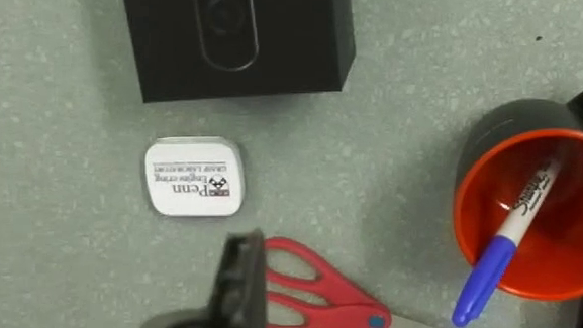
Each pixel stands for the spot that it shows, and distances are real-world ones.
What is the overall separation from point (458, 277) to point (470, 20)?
163 millimetres

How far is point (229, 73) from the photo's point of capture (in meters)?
0.364

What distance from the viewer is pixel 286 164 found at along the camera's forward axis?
46.1 centimetres

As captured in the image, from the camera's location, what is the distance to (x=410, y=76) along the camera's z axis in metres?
0.426

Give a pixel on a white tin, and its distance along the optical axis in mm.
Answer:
(195, 178), 460 mm

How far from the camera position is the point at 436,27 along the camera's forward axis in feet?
1.357

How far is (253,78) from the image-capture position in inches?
14.29

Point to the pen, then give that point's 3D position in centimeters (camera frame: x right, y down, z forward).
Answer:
(504, 236), at (10.5, 3.6, 36.2)

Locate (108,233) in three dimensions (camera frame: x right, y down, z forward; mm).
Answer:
(-123, 47, 505)

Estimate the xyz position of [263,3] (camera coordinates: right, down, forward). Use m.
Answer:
(-0.013, -0.075, 0.348)

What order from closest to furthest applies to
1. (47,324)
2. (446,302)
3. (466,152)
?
(466,152) < (446,302) < (47,324)

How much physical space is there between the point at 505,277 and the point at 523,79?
115mm

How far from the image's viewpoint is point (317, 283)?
48.0 centimetres

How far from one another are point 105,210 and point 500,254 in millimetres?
267

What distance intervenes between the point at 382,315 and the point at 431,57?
169mm

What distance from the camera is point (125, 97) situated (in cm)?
46.5

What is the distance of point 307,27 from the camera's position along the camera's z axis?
348mm

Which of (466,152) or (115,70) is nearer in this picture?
(466,152)

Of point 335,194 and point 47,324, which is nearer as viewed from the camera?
point 335,194
